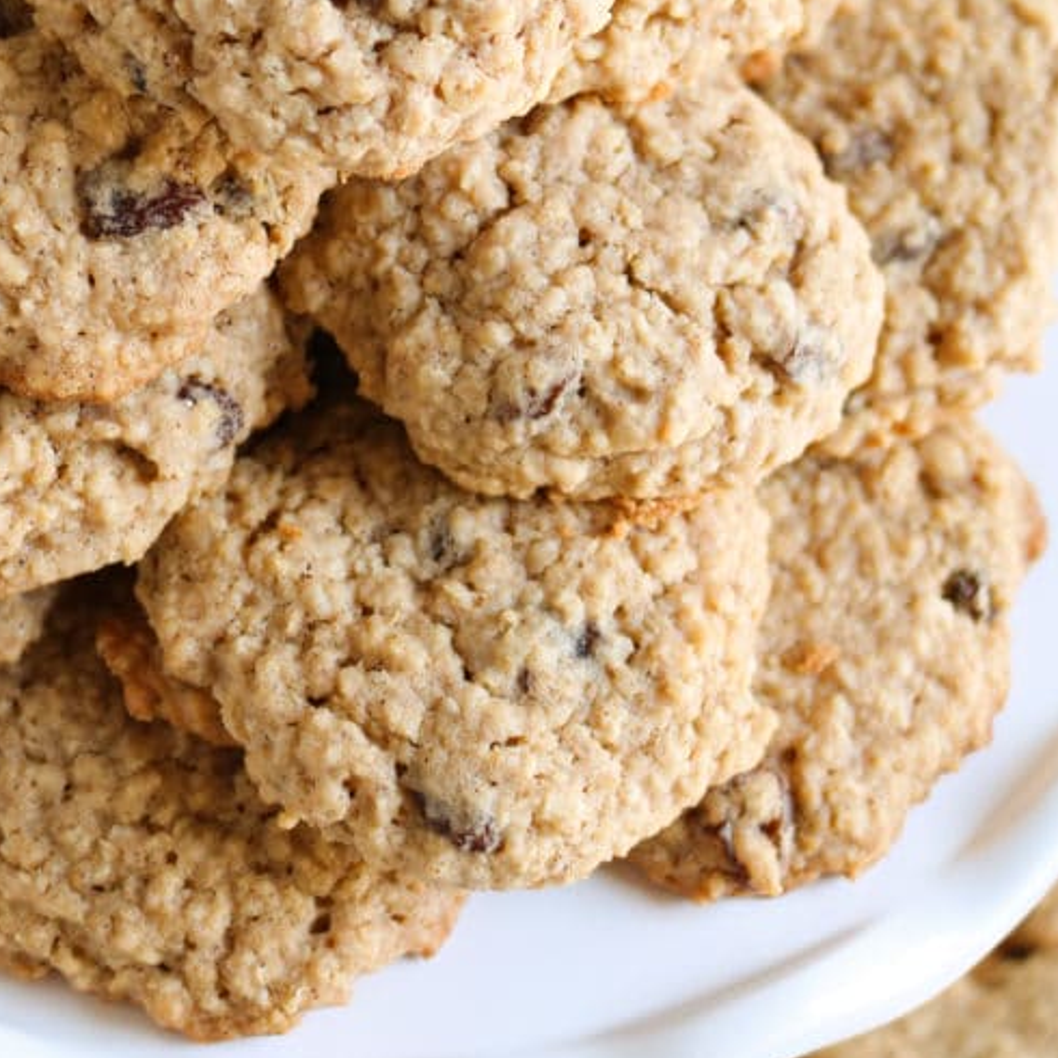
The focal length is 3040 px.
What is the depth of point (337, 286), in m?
0.317
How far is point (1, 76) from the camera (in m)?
0.298
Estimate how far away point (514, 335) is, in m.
0.306
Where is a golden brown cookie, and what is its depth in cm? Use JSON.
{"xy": [463, 650], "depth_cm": 30.9}
